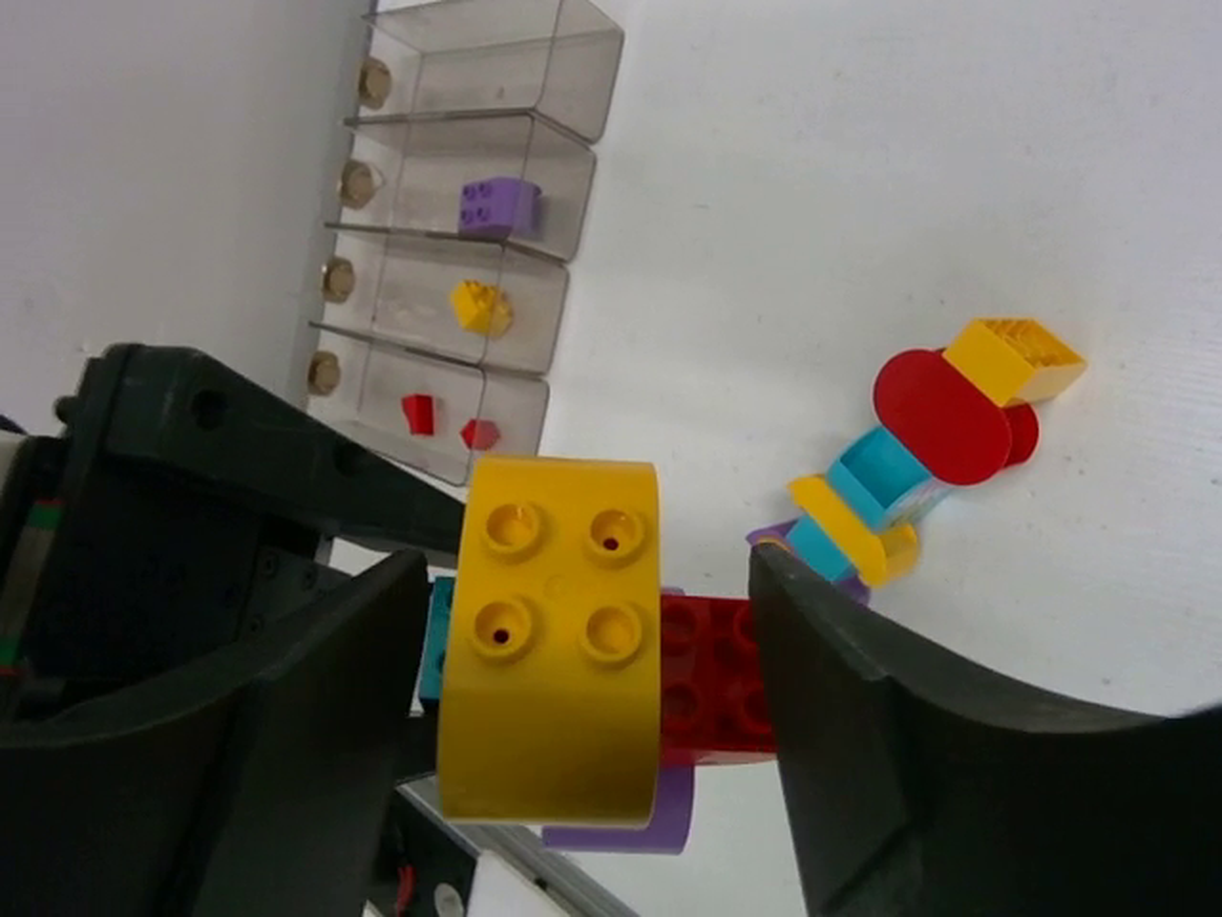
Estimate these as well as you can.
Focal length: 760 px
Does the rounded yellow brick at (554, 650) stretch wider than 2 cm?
Yes
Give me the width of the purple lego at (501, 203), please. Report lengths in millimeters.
40 mm
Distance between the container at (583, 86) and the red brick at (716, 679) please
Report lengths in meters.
0.438 m
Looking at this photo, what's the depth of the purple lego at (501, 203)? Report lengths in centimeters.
49.3 cm
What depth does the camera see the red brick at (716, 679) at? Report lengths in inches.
5.4 in
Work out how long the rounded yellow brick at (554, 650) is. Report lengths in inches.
2.2 in
